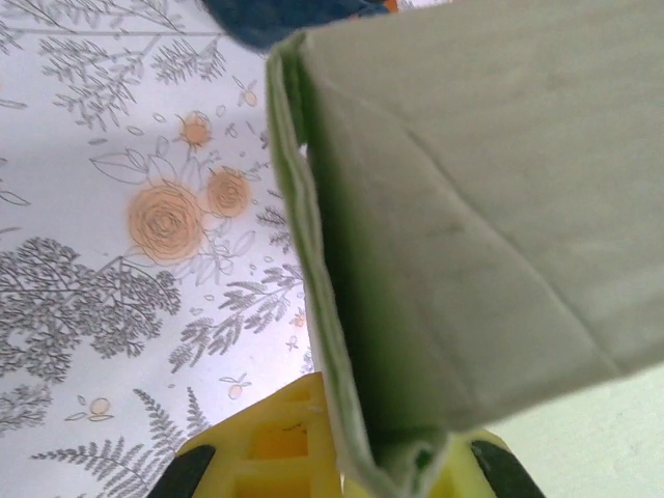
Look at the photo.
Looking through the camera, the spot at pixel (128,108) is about 0.196 m away.
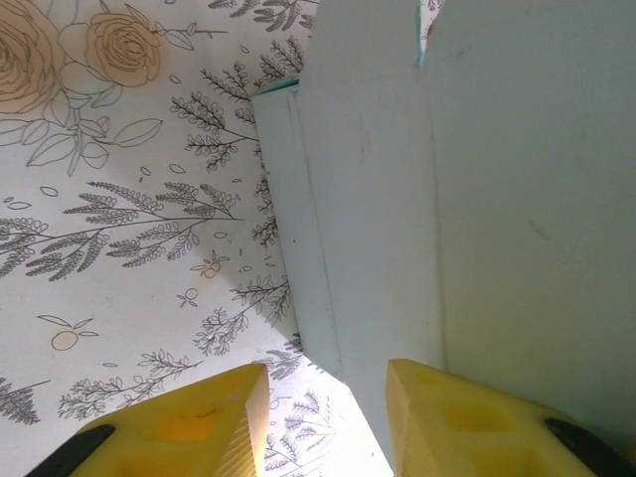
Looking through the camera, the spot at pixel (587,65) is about 0.045 m away.
